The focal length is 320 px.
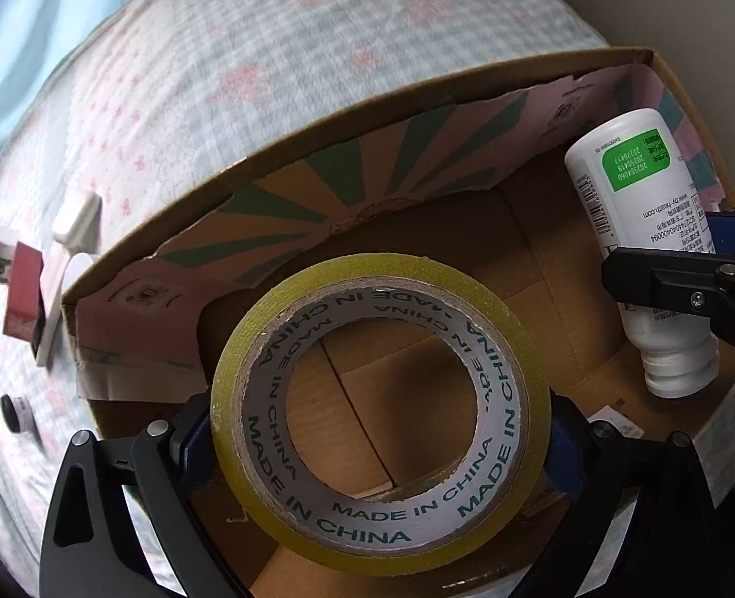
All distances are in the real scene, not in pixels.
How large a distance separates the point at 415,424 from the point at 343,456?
0.05 meters

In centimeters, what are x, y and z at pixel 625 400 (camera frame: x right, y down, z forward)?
(12.9, 5.5, 11.6)

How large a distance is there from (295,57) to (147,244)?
19.1 centimetres

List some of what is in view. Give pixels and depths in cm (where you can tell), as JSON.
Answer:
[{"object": "red box", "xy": [21, 289]}, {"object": "yellow tape roll", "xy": [506, 320], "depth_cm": 8.4}, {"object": "white tube", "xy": [76, 216]}, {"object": "small black-capped jar", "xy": [16, 413]}, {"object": "open cardboard box", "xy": [332, 124], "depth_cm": 8.5}]

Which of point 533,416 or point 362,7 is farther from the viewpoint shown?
point 362,7

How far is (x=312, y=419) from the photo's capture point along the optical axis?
180mm

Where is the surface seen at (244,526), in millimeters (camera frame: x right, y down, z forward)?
(-70, 130, 136)

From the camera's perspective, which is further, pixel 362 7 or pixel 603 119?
pixel 362 7

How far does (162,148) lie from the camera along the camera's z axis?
7.78 inches

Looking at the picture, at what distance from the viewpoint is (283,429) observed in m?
0.11

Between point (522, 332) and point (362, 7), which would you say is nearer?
point (522, 332)

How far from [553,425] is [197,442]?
102 millimetres

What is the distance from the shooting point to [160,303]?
14.3 cm

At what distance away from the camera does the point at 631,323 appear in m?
0.08

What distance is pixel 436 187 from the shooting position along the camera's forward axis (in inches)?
5.97

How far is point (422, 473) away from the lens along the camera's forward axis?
0.568 ft

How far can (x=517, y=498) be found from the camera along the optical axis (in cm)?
7.2

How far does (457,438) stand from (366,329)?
3.38 inches
